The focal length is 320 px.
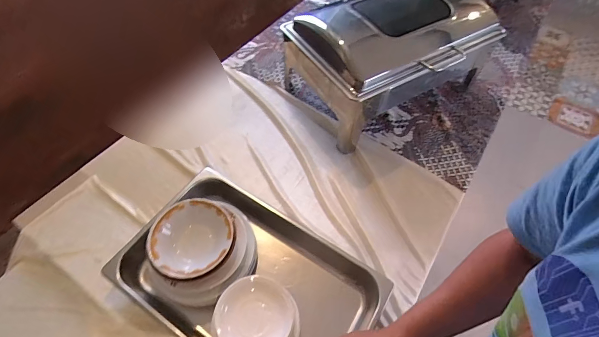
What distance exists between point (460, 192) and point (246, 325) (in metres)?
0.661

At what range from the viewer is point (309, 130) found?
39.24 inches

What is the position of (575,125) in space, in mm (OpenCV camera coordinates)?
(1870, -293, 2191)

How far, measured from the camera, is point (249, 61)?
1.145 m

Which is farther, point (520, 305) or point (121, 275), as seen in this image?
point (121, 275)

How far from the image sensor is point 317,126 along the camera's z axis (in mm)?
1018

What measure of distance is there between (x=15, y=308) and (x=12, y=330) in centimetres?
4.7

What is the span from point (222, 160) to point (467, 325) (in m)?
0.687

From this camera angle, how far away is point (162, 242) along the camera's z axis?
0.673m

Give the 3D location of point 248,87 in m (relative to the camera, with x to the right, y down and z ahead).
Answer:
(-0.175, -0.277, 1.104)

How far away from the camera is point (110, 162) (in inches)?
35.26

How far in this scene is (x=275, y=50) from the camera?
121.7cm

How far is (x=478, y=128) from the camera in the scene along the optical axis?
103.5 centimetres

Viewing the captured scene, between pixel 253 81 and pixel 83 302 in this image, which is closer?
pixel 83 302

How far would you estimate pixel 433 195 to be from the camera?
0.888 meters

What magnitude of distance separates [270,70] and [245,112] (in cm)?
23.1

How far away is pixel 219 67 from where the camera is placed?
108.5 cm

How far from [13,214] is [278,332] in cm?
135.2

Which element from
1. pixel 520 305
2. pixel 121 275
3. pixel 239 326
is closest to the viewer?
pixel 520 305

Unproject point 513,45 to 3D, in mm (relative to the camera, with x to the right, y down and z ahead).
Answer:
(899, -517, 1358)

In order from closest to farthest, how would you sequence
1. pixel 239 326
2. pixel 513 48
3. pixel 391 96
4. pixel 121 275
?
pixel 239 326 → pixel 121 275 → pixel 391 96 → pixel 513 48

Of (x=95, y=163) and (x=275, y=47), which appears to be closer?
(x=95, y=163)

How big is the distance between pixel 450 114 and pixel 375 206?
0.456 meters
